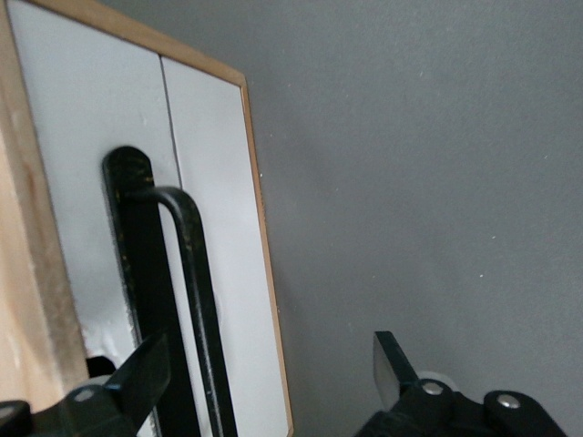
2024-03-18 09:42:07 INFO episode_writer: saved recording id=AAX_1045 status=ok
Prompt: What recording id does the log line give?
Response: AAX_1045

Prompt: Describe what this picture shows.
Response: A robot's gripper is near a wood-edged white panel with a handle on it, against a plain grey background.

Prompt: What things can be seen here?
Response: A black handle, a white panel with wooden edging, a plain grey surface and two black gripper fingers.

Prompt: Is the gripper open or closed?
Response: It is open.

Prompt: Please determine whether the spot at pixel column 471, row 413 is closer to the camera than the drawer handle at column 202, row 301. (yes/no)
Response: Yes

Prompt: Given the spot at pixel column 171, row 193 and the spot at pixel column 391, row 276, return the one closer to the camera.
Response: The spot at pixel column 171, row 193

